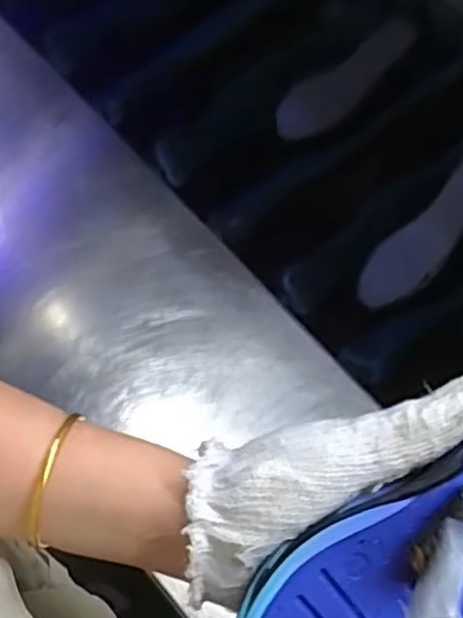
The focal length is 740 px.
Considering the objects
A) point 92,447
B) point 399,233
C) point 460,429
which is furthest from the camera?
point 399,233

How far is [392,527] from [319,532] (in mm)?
27

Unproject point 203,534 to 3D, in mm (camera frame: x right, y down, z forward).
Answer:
(-10, 86, 274)

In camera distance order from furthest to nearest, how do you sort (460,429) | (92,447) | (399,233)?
1. (399,233)
2. (92,447)
3. (460,429)

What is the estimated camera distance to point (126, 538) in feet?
0.949

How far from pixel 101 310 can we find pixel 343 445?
16.80 inches

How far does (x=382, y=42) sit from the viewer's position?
0.841m

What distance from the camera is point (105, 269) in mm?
686

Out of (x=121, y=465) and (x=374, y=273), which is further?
(x=374, y=273)

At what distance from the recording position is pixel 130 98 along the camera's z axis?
85.2 cm

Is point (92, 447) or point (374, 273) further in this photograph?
point (374, 273)

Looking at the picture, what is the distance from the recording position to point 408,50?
842 millimetres

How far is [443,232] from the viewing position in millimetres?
746

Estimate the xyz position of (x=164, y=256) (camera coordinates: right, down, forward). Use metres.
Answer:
(-0.063, -0.044, 0.695)

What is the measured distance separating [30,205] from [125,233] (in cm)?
10.0

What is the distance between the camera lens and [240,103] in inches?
32.89

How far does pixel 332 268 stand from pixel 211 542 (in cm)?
50.4

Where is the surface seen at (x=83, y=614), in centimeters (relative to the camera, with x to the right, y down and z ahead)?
(-8.4, 17.5, 39.6)

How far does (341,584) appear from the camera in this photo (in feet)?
0.904

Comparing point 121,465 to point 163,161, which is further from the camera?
point 163,161

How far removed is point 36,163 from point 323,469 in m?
0.562

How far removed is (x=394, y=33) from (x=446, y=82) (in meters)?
0.072

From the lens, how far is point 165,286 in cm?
67.7
